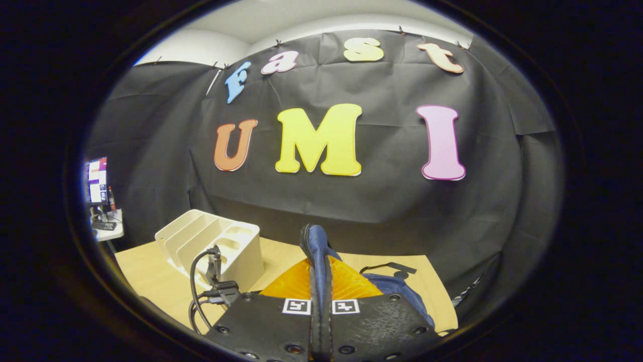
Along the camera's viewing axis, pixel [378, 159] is 510 mm out.
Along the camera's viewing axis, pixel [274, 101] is 641 mm out.
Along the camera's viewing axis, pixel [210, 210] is 874 mm out.
